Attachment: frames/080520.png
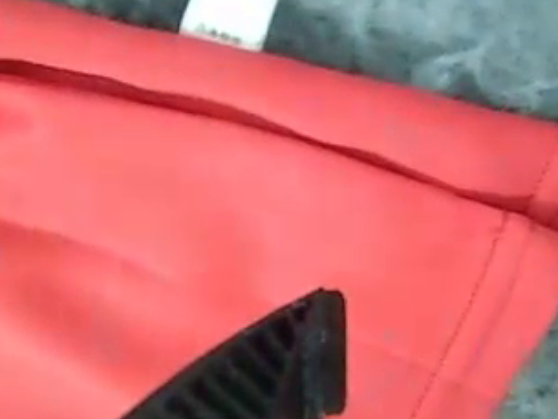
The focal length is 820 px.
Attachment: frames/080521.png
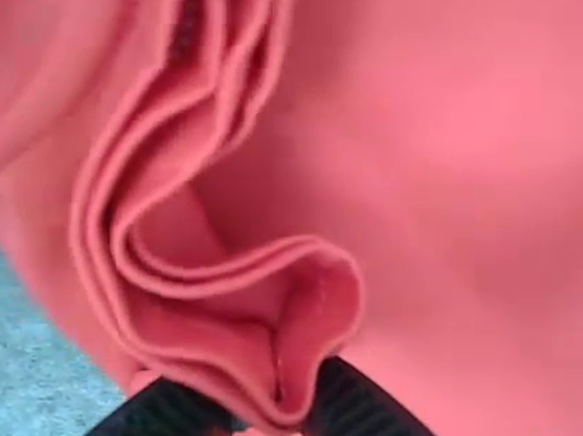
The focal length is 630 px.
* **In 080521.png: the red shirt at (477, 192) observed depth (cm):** 12.7
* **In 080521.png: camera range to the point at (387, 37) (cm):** 11.4
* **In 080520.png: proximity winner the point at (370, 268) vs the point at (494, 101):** point at (494, 101)
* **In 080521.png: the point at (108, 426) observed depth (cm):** 9.7
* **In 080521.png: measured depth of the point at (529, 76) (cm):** 11.5
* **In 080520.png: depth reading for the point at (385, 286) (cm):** 19.4
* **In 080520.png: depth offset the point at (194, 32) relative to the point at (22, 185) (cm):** -2.9
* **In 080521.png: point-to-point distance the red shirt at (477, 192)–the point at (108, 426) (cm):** 8.2
